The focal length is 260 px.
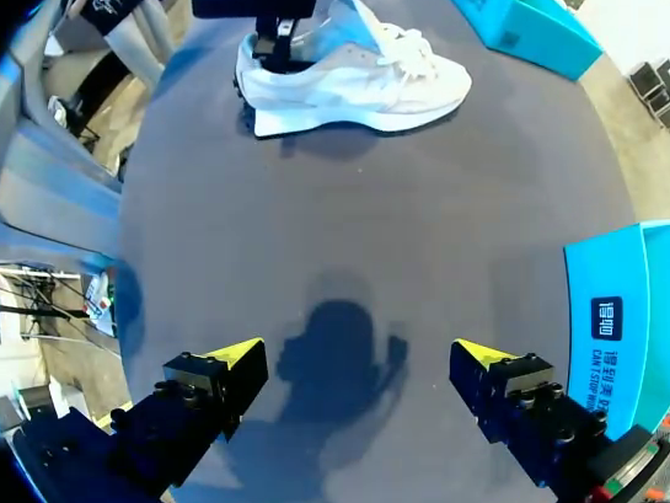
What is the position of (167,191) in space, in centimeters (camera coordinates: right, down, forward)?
(-22.6, -7.9, 28.8)

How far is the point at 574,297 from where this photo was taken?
24.3 centimetres

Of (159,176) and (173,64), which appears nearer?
(159,176)

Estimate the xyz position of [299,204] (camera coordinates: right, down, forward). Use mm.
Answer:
(-39, -51, 279)

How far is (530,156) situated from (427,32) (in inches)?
11.80

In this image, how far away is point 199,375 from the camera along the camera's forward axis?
0.215ft

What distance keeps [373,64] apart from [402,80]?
0.044 metres

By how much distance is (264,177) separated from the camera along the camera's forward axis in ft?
0.936

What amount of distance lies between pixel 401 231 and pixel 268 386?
22.3 cm

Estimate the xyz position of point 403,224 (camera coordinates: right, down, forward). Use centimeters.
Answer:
(7.4, -2.9, 27.2)

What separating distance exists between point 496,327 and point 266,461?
0.323m

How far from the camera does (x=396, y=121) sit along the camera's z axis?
0.893ft

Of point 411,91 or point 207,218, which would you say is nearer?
point 411,91

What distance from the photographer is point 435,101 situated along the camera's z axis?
251mm

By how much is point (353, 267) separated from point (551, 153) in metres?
0.370

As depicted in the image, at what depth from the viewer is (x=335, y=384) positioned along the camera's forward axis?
247 millimetres

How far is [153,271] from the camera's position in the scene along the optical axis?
0.891 ft

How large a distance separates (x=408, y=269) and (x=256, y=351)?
0.655ft

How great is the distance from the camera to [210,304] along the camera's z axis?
0.865ft

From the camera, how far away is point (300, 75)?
204 mm

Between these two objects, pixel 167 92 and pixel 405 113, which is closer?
pixel 405 113
